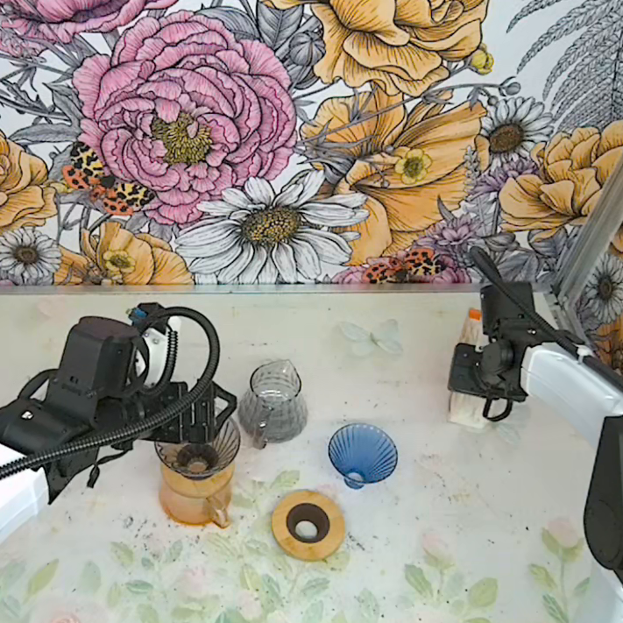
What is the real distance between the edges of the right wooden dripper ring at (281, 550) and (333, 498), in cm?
10.8
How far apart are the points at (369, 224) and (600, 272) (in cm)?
42.0
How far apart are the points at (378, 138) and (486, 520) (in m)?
0.600
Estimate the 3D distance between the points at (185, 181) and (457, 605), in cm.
75.5
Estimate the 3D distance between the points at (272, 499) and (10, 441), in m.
0.507
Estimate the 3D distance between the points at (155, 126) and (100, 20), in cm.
17.0
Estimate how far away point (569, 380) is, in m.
0.650
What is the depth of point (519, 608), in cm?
86.8
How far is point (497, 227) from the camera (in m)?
1.181
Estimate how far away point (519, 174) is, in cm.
110.0
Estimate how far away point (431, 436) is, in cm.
104.3
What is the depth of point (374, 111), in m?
1.011
